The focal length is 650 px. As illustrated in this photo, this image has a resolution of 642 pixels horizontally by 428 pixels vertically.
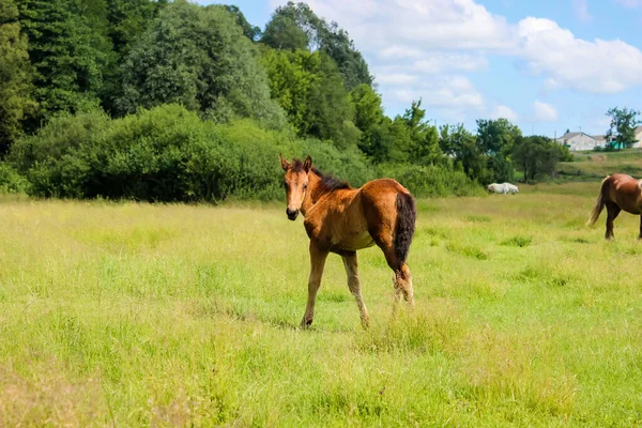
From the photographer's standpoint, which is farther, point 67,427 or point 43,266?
point 43,266

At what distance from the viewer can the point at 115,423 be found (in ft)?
14.3

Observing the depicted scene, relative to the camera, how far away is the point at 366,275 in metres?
13.3

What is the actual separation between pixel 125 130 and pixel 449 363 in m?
34.0

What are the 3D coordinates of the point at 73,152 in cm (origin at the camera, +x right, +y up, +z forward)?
(-1510, 375, 3956)

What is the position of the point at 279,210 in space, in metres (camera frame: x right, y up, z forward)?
(-1.97, 0.18, 30.97)

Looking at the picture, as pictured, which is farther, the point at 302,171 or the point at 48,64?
the point at 48,64

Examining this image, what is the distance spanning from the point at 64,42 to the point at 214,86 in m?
13.6

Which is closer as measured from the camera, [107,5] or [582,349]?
[582,349]

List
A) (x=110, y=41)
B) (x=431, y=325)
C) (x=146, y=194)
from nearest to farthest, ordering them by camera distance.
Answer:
(x=431, y=325)
(x=146, y=194)
(x=110, y=41)

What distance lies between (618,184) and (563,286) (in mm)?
10230

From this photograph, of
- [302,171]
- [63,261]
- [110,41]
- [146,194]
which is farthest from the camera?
[110,41]

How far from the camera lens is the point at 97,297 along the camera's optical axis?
29.6 feet

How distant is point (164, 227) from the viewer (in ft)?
57.8

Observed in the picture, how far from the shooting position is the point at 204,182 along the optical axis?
34.8m

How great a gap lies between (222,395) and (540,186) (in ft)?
221

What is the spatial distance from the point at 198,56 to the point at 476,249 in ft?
112

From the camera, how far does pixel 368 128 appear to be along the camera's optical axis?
257 feet

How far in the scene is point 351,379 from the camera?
5398mm

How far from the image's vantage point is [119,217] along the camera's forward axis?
20.3 metres

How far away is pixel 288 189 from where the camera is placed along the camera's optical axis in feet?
30.9

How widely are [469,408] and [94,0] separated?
65185mm

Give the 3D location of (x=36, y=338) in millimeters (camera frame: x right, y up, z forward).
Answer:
(-2836, -1244, 6477)
